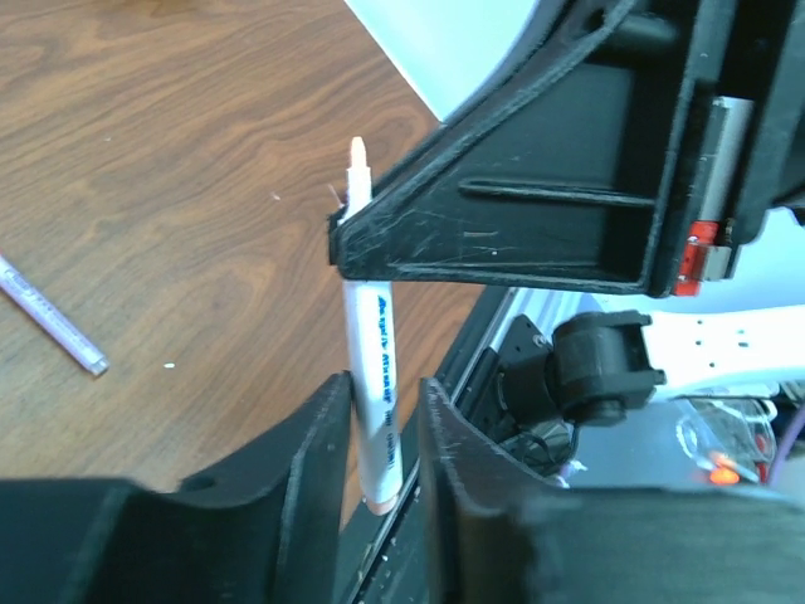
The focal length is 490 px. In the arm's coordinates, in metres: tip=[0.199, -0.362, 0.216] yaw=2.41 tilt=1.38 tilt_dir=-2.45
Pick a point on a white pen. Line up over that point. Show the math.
White pen: pixel (15, 286)
Spot straight below the gripper: (383, 387)
Offset right in the image: about -0.112 m
Offset up in the image: about 0.084 m
Image right, in the arm's axes = (cos(yaw), sin(yaw)) = (cos(2.41), sin(2.41)) = (-0.744, 0.668)
Image up, in the arm's axes = (-sin(yaw), cos(yaw)) = (-0.668, -0.744)
Move = offset right * image right + offset up * image up = -0.112 * (-0.744, 0.668) + 0.084 * (-0.668, -0.744) = (0.027, -0.137) m
New position = tip + move = (0.199, -0.362) + (0.027, -0.137) = (0.226, -0.499) m
Length of the move = sqrt(0.027^2 + (-0.137)^2) = 0.140 m
Lined up before moving (within 0.02 m)? 0.140 >= 0.02, so no
